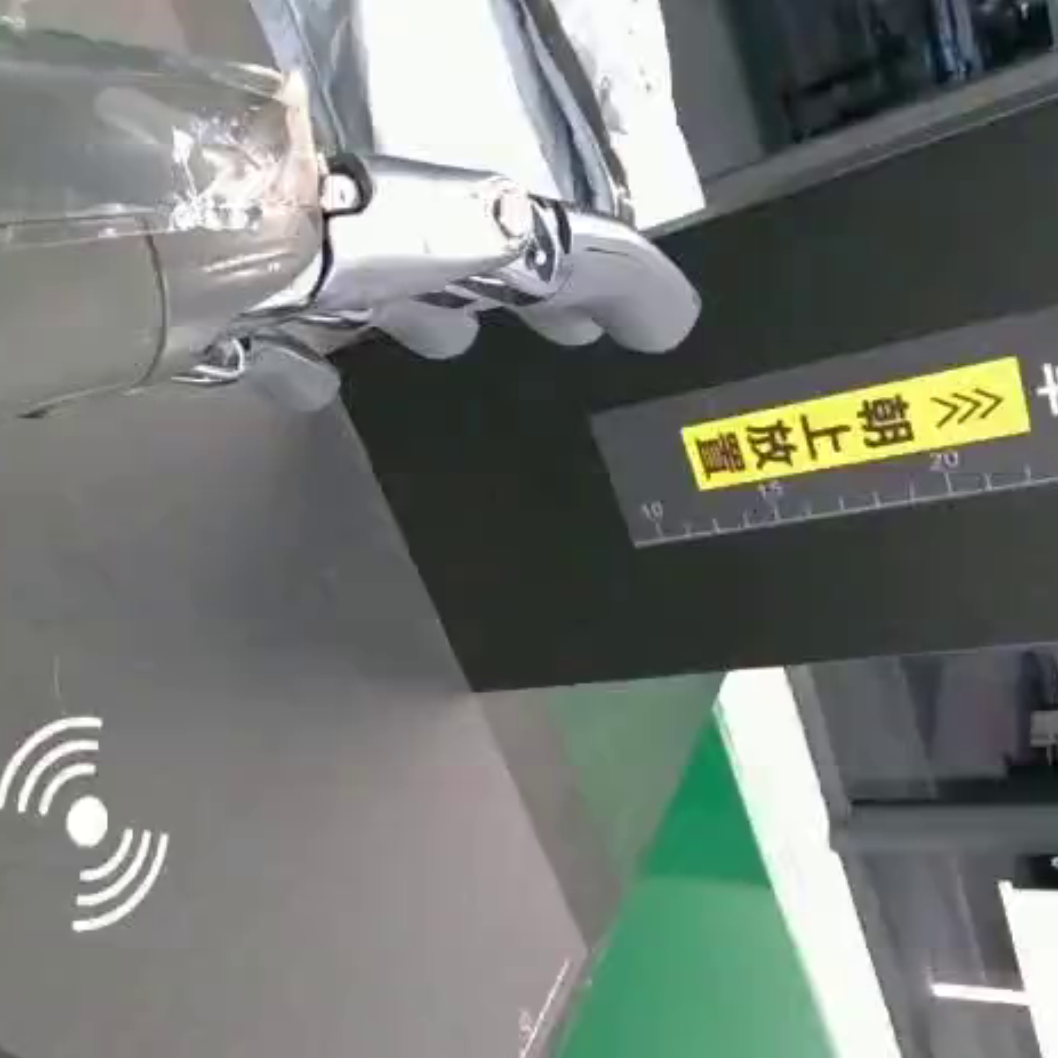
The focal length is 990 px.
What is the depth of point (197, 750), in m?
0.27
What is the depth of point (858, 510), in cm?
27.5
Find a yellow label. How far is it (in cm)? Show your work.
Location: (942, 410)
Edges: (849, 391), (864, 463)
Size in pixels = √((864 − 849)² + (463 − 391)²) = 74 px
Real size ≈ 2.0 cm
Depth = focal length × real size ÷ size in pixels = 990 × 2.0 ÷ 74 = 26.8 cm
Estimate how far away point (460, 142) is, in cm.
38.1
